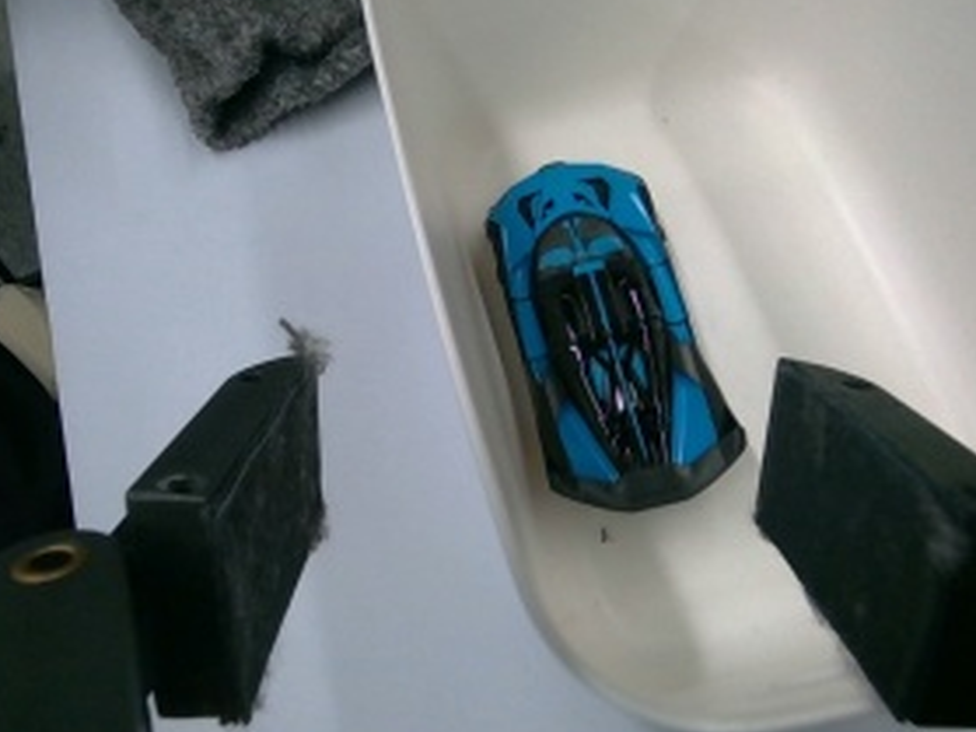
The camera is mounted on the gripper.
Point to the grey cloth, then give the depth in centimetres. If something is missing from the image, reply 'missing'. -> (236, 19), 34.8 cm
Teleop here, how wide is the small blue toy car so I can set the jaws? If something is missing from the image, reply 'missing'. -> Something like 6.3 cm.
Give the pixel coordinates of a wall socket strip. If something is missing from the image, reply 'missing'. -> missing
Give the pixel coordinates of the tub. If something is missing from the image, reply 'missing'. -> (949, 194)
